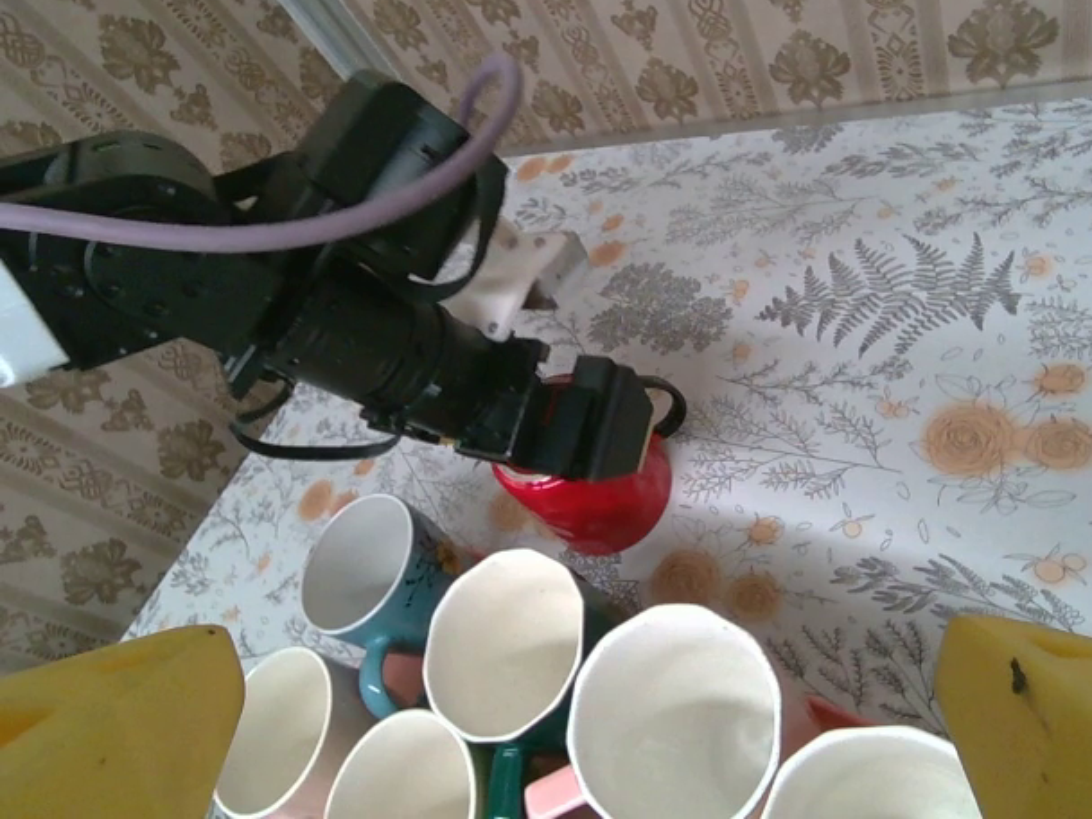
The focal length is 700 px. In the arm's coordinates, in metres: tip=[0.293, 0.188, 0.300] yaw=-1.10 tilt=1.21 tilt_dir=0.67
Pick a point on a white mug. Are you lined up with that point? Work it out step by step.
White mug: at (413, 766)
Going straight down, the gripper lands: below the picture
Gap right in the picture ≈ -0.198 m
Gap up in the picture ≈ 0.049 m
Picture right, in the arm's axes = (cos(yaw), sin(yaw)) = (cos(-1.10), sin(-1.10)) = (0.454, -0.891)
Picture up, in the arm's axes = (-sin(yaw), cos(yaw)) = (0.891, 0.454)
Move = gap right * picture right + gap up * picture up = -0.198 * (0.454, -0.891) + 0.049 * (0.891, 0.454) = (-0.046, 0.199) m
Target = tip + move = (0.293, 0.188) + (-0.046, 0.199) = (0.247, 0.387) m
Distance to move = sqrt((-0.046)^2 + 0.199^2) = 0.204 m
Lined up (within 0.02 m)? 0.204 >= 0.02, so no
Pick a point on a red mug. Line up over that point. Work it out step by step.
Red mug: at (600, 518)
Going straight down, the gripper lands: below the picture
Gap right in the picture ≈ -0.114 m
Gap up in the picture ≈ 0.179 m
Picture right, in the arm's axes = (cos(yaw), sin(yaw)) = (cos(-1.10), sin(-1.10)) = (0.454, -0.891)
Picture up, in the arm's axes = (-sin(yaw), cos(yaw)) = (0.891, 0.454)
Move = gap right * picture right + gap up * picture up = -0.114 * (0.454, -0.891) + 0.179 * (0.891, 0.454) = (0.108, 0.183) m
Target = tip + move = (0.293, 0.188) + (0.108, 0.183) = (0.401, 0.371) m
Distance to move = sqrt(0.108^2 + 0.183^2) = 0.212 m
Already lined up (within 0.02 m)? 0.212 >= 0.02, so no
